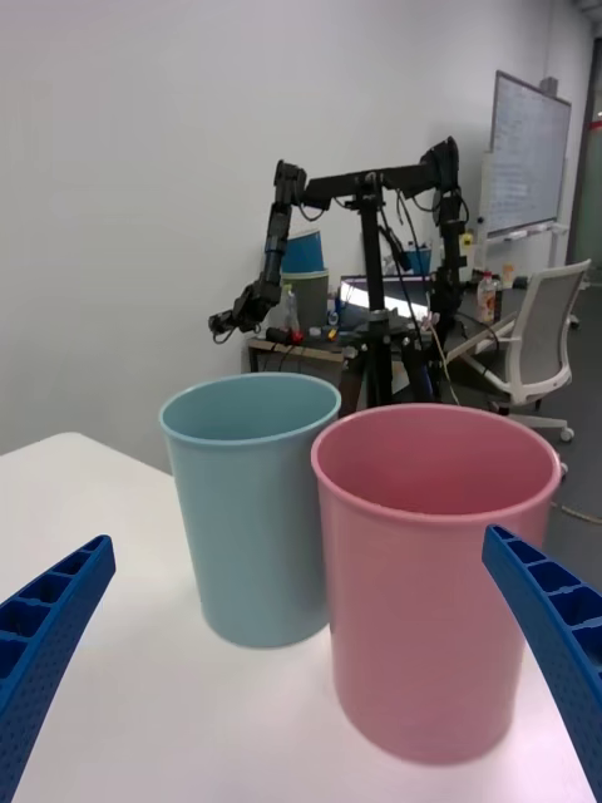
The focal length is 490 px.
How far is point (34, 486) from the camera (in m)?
0.778
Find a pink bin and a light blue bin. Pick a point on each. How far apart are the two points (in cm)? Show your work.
Pink bin: at (434, 577), depth ≈ 28.4 cm
Light blue bin: at (257, 522), depth ≈ 40.5 cm
Difference in the image plane ≈ 11.2 cm
Depth difference = 40.5 − 28.4 = 12.1 cm
Total distance = √(difference in the image plane² + depth difference²) = √(11.2² + 12.1²) = 16.5 cm
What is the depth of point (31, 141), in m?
1.275
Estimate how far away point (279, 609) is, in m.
0.445
